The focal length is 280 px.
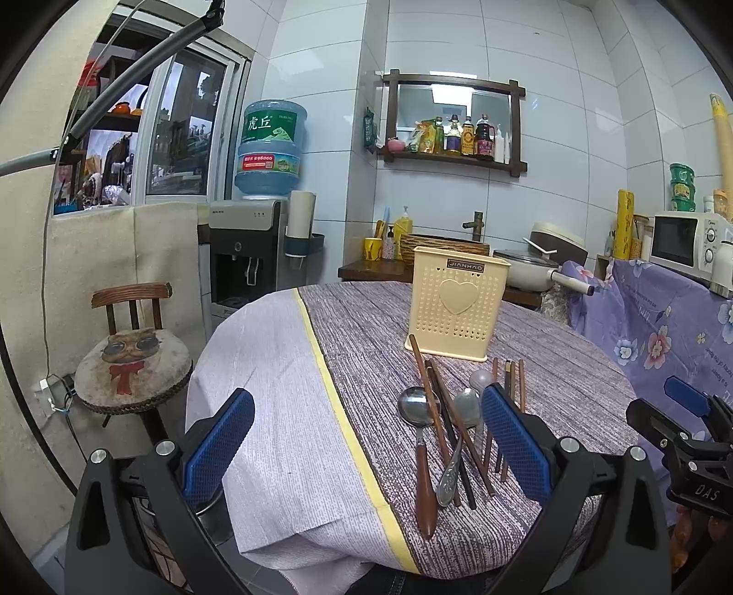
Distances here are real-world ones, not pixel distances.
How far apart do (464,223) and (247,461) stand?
1.24 metres

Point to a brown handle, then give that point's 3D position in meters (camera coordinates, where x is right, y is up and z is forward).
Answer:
(424, 458), at (0.048, -0.127, 0.208)

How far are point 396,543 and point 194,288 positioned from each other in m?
1.08

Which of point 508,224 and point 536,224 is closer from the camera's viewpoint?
point 536,224

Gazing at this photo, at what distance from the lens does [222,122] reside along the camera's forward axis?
879 mm

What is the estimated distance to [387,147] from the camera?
4.044 feet

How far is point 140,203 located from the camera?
64.2 cm

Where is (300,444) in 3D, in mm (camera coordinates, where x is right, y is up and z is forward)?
(-59, -121, 222)

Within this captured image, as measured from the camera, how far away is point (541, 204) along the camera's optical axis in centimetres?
116.9

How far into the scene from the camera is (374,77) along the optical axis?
1.06m

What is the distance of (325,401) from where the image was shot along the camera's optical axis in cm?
28.8

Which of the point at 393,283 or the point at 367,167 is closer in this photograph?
the point at 393,283

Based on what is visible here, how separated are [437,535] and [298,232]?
92.3 centimetres

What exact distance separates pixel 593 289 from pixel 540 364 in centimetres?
56.1

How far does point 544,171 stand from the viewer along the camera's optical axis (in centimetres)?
111.3

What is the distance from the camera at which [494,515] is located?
151 mm

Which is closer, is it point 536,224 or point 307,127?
point 307,127

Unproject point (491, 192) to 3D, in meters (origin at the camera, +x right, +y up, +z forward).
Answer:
(0.627, 0.577, 1.234)
